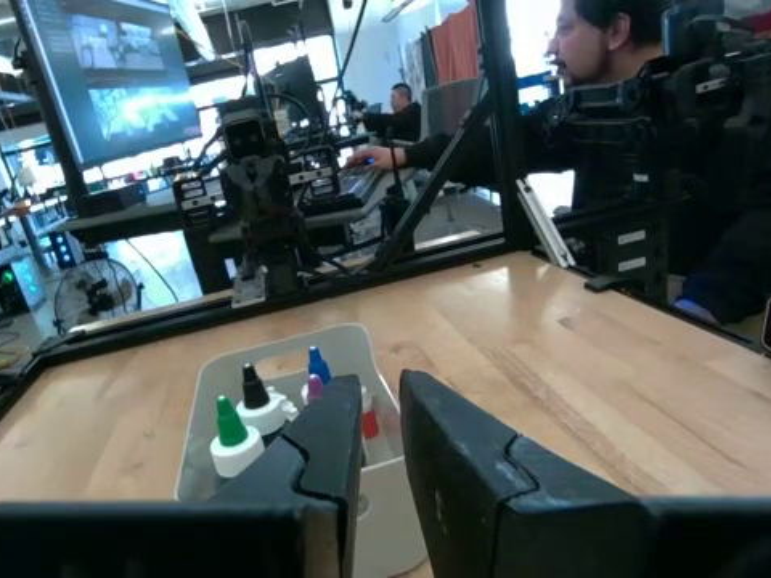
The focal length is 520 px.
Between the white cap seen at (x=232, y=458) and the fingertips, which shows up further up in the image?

The fingertips.

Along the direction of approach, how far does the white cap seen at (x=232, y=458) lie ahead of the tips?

129 mm.

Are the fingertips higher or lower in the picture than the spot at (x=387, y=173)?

Lower.

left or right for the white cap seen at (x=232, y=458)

Left.

